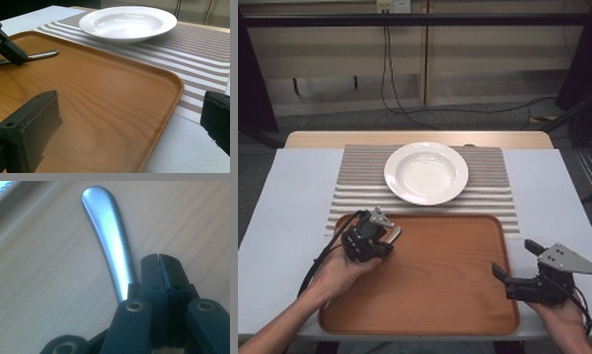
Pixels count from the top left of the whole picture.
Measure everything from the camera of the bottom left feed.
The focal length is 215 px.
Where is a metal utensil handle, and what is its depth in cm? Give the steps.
Position in the image: (108, 236)
Endpoints: (101, 246), (126, 236)
Size in the image = √((126 - 101)² + (246 - 236)²) = 27 px
Real size ≈ 1.5 cm
Distance from the camera = focal length · real size / size in the image = 215 · 1.5 / 27 = 11.9 cm
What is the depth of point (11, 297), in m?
0.110
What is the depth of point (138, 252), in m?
0.118
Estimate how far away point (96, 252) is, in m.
0.118
